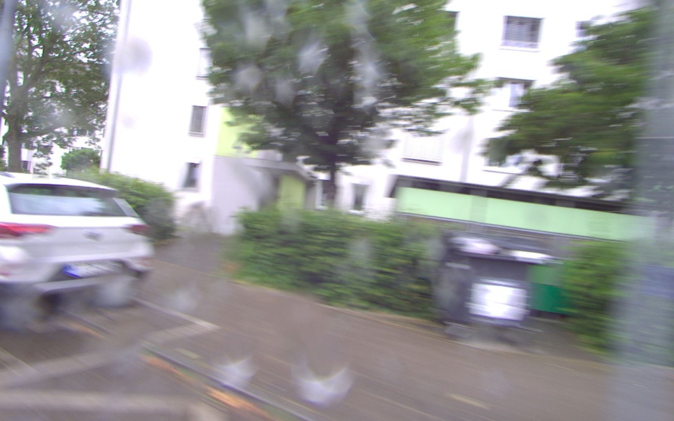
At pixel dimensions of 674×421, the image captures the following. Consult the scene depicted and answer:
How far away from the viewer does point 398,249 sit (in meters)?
6.33

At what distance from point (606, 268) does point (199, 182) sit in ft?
55.4

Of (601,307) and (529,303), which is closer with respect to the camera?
(529,303)

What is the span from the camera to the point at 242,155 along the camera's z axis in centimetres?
1637

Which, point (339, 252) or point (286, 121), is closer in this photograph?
point (339, 252)

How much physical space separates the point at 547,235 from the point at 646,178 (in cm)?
354

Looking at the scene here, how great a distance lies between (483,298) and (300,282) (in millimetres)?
3051

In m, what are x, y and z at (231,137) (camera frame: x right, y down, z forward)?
(-4.40, -2.93, 16.42)

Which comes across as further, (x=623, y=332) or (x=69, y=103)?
(x=69, y=103)

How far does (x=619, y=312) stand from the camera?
569 centimetres

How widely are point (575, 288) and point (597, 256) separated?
25.3 inches

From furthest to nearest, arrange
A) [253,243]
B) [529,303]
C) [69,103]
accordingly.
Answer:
1. [69,103]
2. [253,243]
3. [529,303]

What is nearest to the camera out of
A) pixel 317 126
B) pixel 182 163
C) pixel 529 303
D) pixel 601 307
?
pixel 529 303

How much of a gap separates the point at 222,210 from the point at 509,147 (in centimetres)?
1137

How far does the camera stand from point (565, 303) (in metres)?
7.40

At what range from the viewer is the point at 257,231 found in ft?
24.9

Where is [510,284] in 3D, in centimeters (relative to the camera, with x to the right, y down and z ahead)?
(231, 95, 516)

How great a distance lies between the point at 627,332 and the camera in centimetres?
537

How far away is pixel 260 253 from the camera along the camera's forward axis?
24.6 ft

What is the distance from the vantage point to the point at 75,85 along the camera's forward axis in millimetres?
26894

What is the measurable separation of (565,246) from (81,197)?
8.06m

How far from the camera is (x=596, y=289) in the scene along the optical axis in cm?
611

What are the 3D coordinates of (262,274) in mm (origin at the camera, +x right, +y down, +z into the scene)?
(-1395, 1149, 7214)
